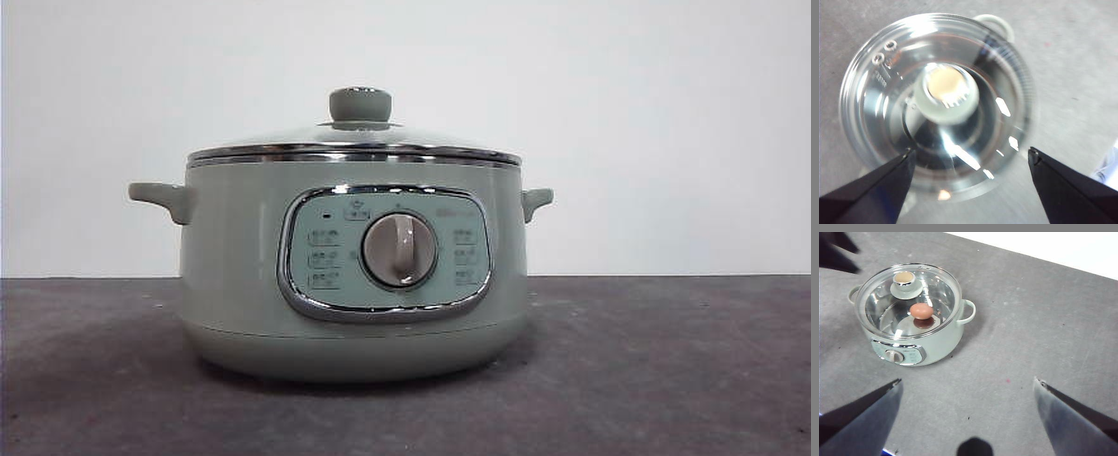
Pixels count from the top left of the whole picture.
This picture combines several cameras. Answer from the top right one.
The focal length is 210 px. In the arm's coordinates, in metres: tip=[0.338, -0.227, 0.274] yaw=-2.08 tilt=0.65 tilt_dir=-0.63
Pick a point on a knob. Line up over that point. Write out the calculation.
Knob: at (946, 92)
Where the gripper would land: (958, 167)
Offset right in the image ≈ -0.019 m
Offset up in the image ≈ 0.069 m
Image right, in the arm's axes = (cos(yaw), sin(yaw)) = (cos(-2.08), sin(-2.08)) = (-0.487, -0.873)
Image up, in the arm's axes = (-sin(yaw), cos(yaw)) = (0.873, -0.487)
Move = offset right × image right + offset up × image up = -0.019 × (-0.487, -0.873) + 0.069 × (0.873, -0.487) = (0.069, -0.017) m
Target = tip + move = (0.338, -0.227) + (0.069, -0.017) = (0.407, -0.244) m
Length of the move = √(0.069² + (-0.017)²) = 0.071 m
Lined up before the move (within 0.02 m)? 0.071 ≥ 0.02, so no
